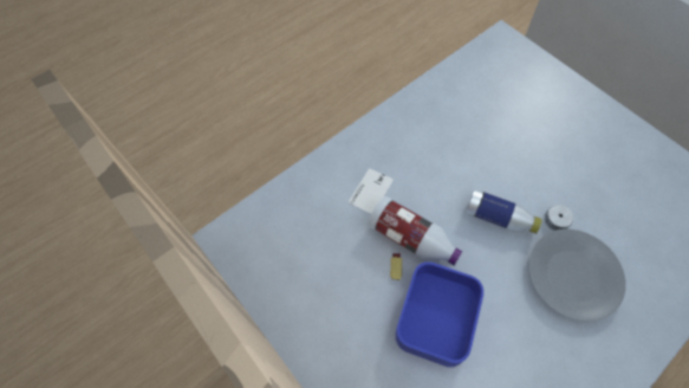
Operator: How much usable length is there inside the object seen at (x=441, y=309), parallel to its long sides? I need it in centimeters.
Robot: 13.4
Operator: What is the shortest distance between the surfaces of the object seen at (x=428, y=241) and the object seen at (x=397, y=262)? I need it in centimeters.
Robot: 1.4
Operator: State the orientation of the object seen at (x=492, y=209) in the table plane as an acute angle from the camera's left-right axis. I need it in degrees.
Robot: 25
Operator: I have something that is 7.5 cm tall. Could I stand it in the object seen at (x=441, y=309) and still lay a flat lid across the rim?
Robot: No
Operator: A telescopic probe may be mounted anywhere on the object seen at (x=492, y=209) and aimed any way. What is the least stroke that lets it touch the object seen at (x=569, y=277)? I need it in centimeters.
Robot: 1.1
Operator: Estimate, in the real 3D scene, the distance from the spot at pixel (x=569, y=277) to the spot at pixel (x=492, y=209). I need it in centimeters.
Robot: 17.6
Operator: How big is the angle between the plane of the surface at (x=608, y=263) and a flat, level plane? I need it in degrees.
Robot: 27
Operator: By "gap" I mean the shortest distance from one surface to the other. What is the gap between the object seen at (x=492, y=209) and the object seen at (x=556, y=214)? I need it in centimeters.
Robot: 1.7
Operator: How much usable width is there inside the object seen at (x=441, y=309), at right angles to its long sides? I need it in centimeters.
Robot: 10.9
